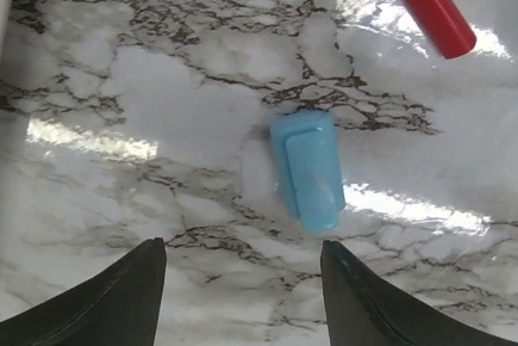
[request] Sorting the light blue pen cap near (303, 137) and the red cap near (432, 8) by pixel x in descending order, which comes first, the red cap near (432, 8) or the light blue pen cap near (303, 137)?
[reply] The red cap
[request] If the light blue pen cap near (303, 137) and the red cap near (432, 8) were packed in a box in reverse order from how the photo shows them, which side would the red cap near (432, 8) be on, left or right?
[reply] Left
